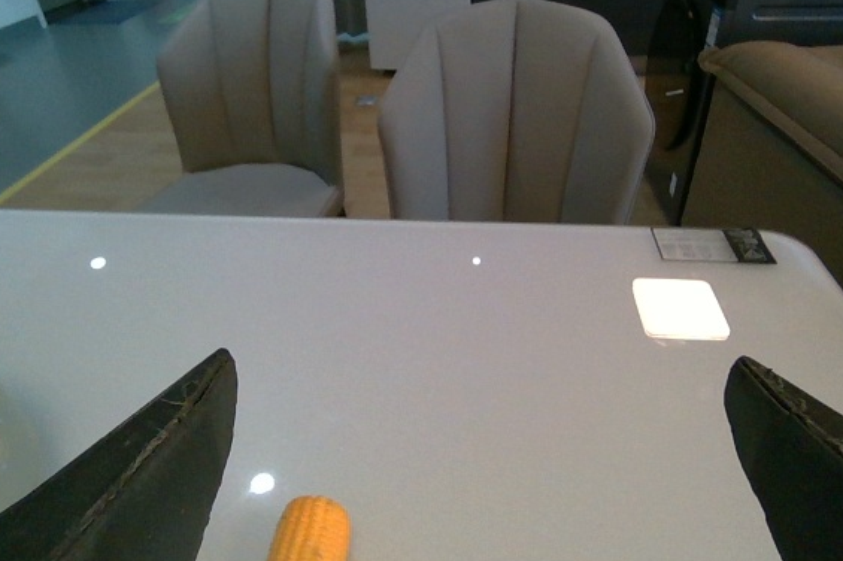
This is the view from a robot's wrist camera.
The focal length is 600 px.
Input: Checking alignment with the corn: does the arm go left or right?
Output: Left.
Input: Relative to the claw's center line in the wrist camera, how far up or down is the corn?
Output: Down by 28.8 cm.
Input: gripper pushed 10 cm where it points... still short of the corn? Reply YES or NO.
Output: YES.
